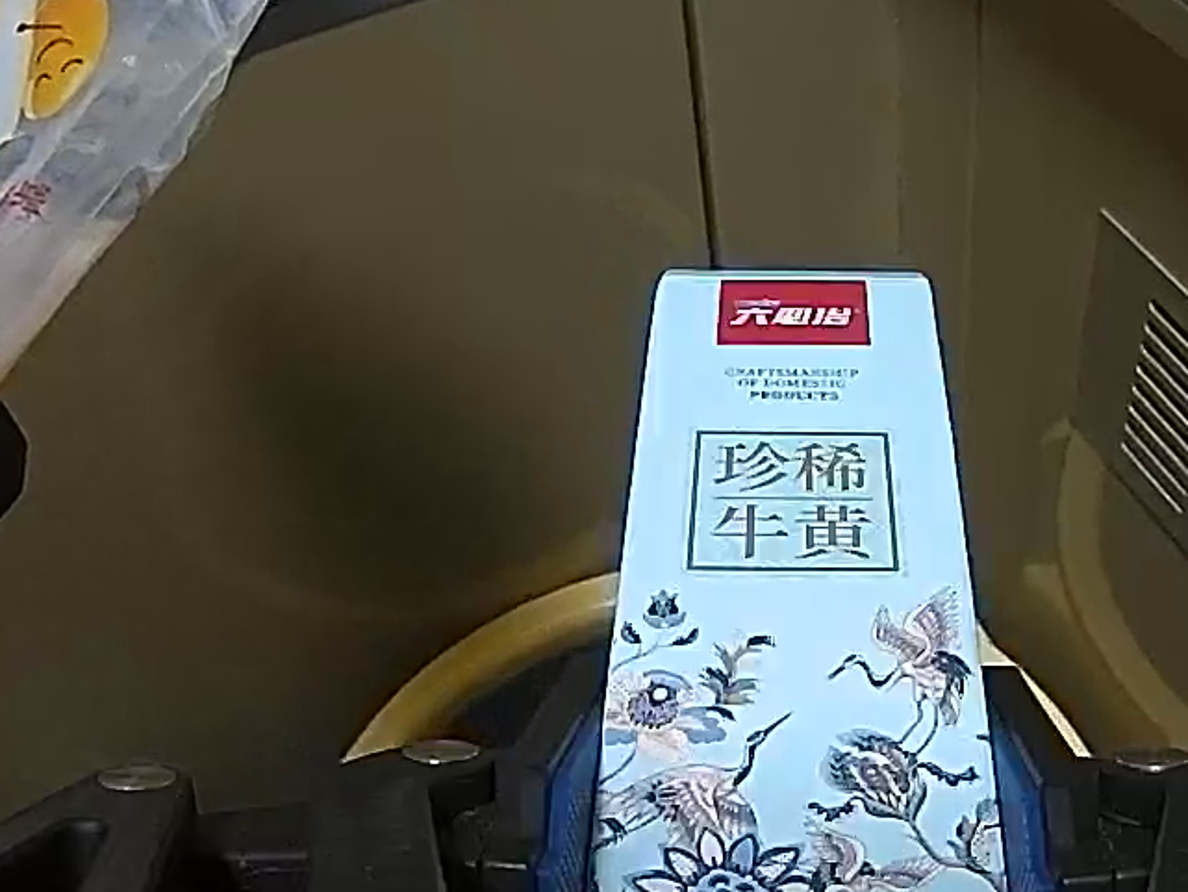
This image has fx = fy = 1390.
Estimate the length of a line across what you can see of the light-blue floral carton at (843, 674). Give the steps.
Actual size ≈ 3.5 cm
Edge pixels: (608, 673), (977, 676)
Size in the image = √((977 - 608)² + (676 - 673)²) = 369 px
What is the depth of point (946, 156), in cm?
43.9
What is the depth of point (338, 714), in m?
0.52
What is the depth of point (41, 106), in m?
0.19
